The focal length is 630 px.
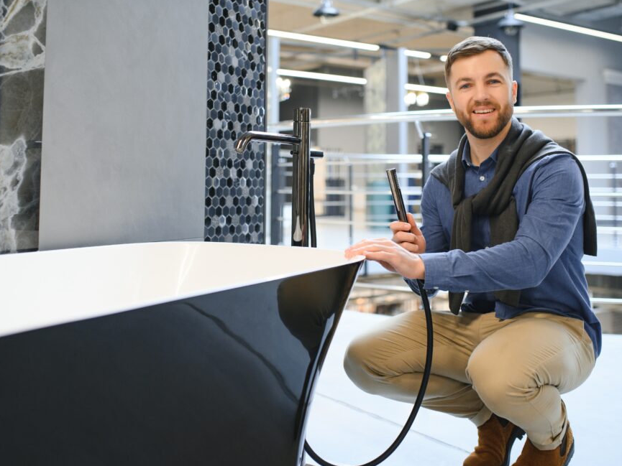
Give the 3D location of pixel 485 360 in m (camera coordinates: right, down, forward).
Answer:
(0.36, 0.27, 1.31)

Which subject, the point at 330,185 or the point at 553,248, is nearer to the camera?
the point at 553,248

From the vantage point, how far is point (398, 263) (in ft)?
4.11

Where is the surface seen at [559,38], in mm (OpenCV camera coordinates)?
(4018, -3148, 10156)

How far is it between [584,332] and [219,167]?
46.2 inches

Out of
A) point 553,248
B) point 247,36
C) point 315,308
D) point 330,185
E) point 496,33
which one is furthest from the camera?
point 330,185

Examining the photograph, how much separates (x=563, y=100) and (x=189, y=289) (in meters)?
13.8

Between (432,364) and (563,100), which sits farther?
(563,100)

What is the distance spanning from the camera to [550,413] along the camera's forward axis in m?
1.28

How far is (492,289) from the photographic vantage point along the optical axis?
4.23 ft

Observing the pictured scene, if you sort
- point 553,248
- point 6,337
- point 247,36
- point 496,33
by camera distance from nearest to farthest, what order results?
1. point 6,337
2. point 553,248
3. point 247,36
4. point 496,33

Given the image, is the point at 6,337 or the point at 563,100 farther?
the point at 563,100

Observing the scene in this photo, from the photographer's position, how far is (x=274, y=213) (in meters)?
3.73

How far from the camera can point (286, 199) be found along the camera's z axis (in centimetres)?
1401

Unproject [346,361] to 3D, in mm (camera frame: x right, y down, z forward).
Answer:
(87, 317, 1547)

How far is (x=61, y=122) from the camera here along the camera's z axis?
151cm

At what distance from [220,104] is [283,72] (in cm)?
944

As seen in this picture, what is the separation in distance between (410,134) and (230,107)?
14073 millimetres

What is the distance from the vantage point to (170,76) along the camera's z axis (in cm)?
179

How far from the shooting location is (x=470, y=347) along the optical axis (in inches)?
58.3

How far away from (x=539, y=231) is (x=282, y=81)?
10.2 metres

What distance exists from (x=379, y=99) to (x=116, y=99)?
9.66 meters

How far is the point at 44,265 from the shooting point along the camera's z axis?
135 centimetres
